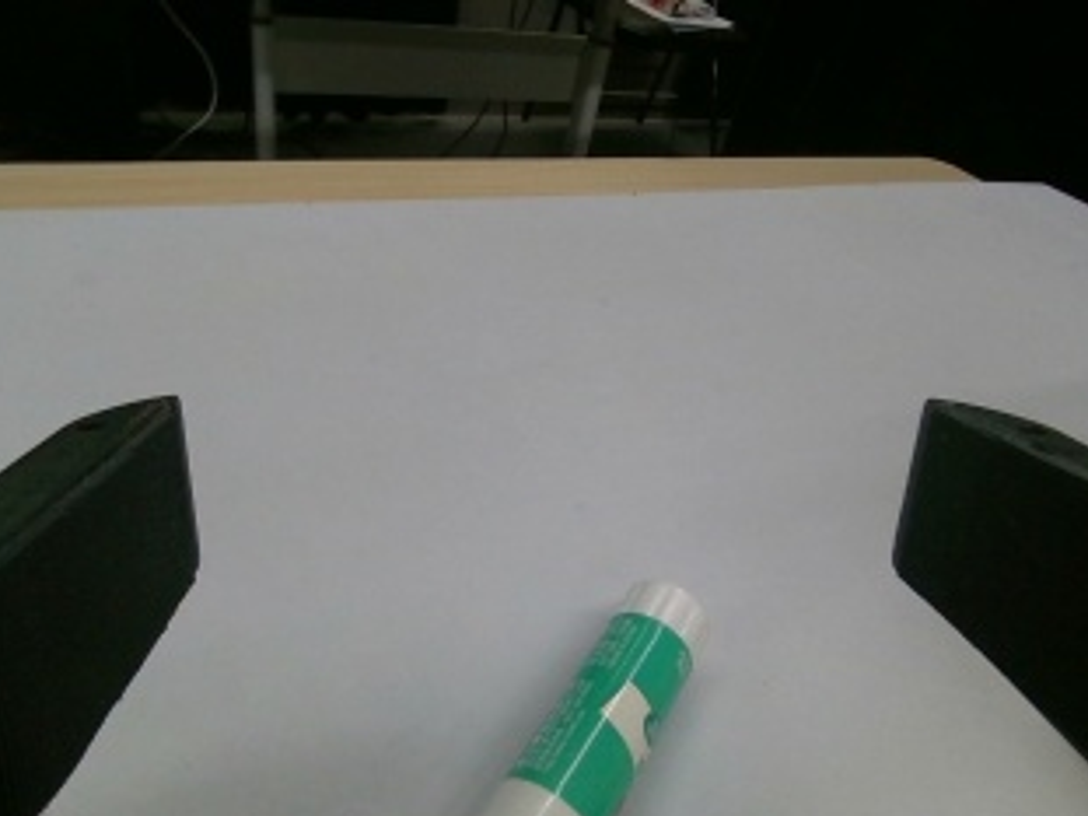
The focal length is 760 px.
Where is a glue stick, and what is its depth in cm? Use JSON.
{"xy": [561, 793], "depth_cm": 16.5}
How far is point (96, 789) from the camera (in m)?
0.17
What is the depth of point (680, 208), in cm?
46.5
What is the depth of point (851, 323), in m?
0.39
